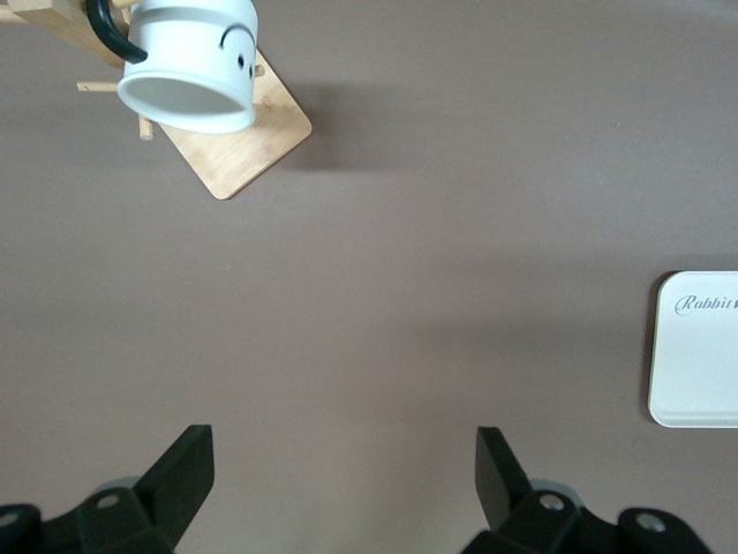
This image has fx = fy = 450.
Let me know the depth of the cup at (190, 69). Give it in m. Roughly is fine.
0.29 meters
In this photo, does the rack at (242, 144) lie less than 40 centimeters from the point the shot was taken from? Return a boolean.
False
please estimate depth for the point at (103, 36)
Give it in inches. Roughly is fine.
11 inches
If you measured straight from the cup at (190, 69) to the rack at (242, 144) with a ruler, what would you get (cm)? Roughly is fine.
29 centimeters
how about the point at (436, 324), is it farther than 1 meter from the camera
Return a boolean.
False
